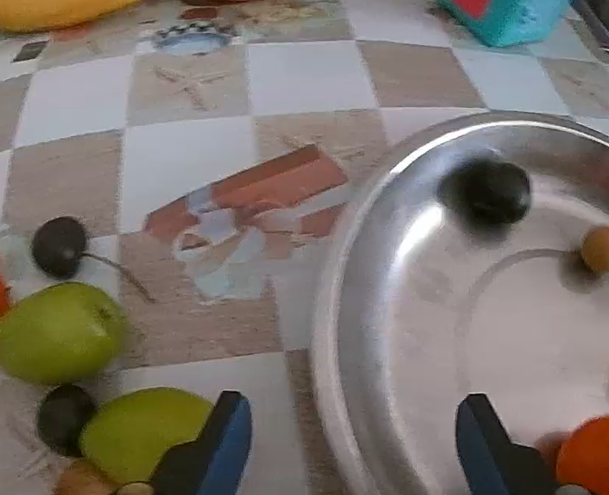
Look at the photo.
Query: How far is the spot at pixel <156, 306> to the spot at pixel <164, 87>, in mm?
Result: 127 millimetres
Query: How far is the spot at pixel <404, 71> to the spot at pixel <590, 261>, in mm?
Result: 151 millimetres
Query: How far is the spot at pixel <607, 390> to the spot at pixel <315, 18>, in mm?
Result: 273 millimetres
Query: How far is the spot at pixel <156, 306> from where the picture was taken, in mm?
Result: 189 millimetres
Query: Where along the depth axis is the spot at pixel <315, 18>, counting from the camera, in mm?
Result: 288 millimetres
